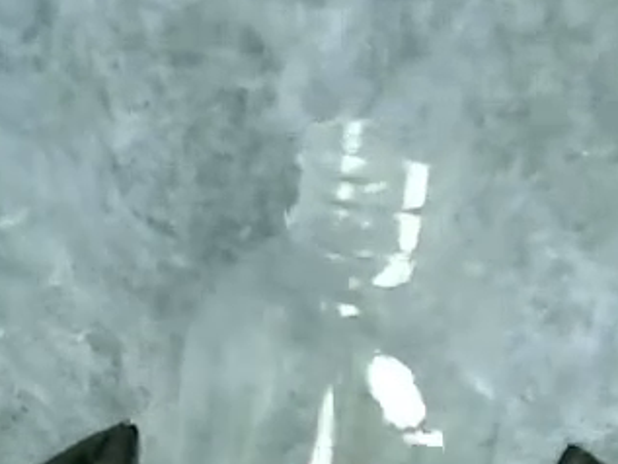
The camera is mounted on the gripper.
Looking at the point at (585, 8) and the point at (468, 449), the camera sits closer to the point at (585, 8).
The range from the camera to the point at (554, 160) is 126 mm.
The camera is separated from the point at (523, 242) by 130 mm.
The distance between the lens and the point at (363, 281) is 131 mm.
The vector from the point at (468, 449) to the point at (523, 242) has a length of 36 mm.
